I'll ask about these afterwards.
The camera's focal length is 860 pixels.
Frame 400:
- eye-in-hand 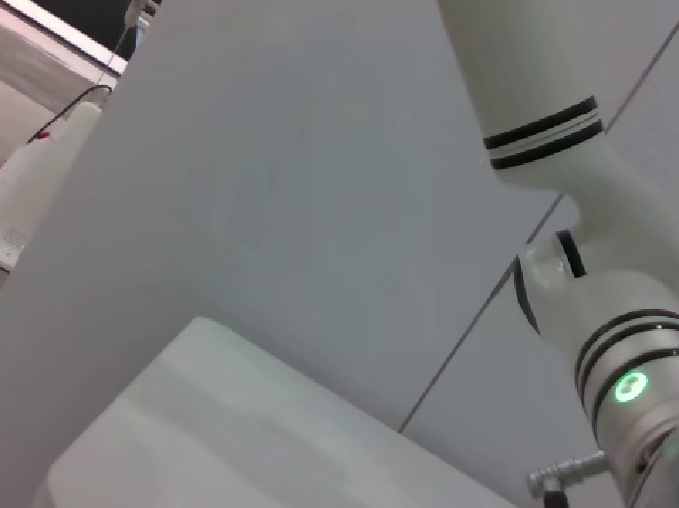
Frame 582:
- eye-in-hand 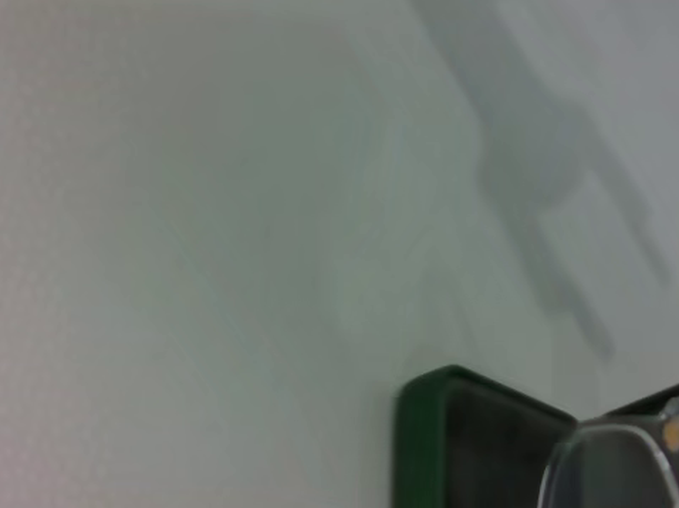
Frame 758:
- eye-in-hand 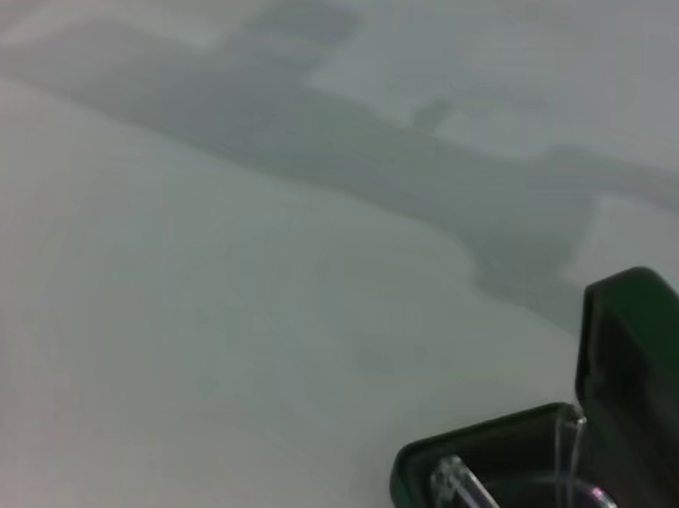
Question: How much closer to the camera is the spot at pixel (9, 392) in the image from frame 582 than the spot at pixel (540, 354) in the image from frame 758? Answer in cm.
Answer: 14.5 cm

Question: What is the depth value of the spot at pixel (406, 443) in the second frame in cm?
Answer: 21.9 cm

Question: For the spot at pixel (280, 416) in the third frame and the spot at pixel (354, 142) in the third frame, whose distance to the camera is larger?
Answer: The spot at pixel (354, 142) in the third frame

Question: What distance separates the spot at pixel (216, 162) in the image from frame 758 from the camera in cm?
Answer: 36.5 cm

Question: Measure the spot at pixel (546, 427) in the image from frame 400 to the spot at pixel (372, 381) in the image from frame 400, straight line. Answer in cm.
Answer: 17.2 cm

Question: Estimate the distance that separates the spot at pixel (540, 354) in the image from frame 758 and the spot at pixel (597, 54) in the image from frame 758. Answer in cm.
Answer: 21.4 cm

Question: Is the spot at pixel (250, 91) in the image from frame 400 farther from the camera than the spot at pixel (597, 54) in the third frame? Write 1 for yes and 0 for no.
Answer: 1

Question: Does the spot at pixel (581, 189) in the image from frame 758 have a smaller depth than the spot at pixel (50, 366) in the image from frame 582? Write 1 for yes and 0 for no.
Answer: 0

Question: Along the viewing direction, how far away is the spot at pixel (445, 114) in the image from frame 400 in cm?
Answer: 78.2 cm

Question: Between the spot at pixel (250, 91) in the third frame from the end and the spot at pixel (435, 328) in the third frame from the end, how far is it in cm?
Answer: 27.9 cm

